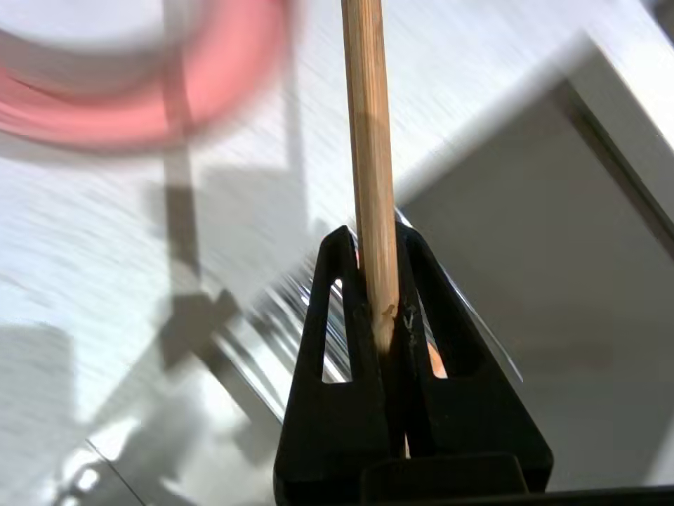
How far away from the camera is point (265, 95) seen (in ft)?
0.798

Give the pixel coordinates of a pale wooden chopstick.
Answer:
[367,140]

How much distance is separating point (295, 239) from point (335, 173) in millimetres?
44

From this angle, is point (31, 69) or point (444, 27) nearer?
point (31, 69)

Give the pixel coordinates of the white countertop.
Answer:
(35, 246)

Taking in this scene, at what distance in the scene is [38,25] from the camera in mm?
211

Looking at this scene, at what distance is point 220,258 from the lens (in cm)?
22.0

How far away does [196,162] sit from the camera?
8.79 inches

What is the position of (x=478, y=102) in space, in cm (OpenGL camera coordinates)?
(8.9, 9.5, -28.9)

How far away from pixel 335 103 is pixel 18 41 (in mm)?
151

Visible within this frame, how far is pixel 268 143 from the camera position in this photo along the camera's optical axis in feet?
0.780

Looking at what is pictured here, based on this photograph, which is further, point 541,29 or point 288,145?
point 541,29

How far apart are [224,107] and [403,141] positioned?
101 mm

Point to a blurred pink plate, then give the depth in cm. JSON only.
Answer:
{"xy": [104, 105], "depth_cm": 21.4}

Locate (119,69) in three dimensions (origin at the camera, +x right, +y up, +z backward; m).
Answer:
(-0.104, 0.087, -0.218)

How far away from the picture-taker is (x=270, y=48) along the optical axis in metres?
0.250

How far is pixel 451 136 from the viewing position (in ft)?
0.906

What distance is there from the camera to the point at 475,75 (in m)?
0.294

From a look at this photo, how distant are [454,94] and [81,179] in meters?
0.214
